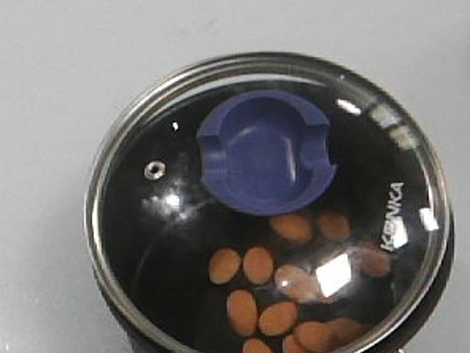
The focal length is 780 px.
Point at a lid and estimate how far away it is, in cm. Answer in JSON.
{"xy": [267, 207], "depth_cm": 31.4}
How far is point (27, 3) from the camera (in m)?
0.578
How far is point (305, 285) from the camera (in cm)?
37.6
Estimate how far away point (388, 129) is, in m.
0.380
